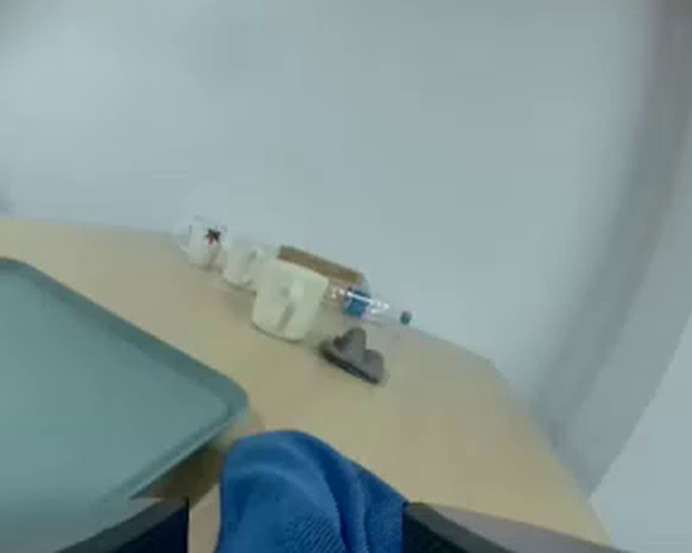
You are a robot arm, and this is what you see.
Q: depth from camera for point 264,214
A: 104 centimetres.
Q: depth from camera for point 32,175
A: 126 centimetres.
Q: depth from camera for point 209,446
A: 18 centimetres.
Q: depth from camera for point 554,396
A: 83 centimetres.
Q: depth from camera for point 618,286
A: 80 centimetres.
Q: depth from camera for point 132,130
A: 113 centimetres.
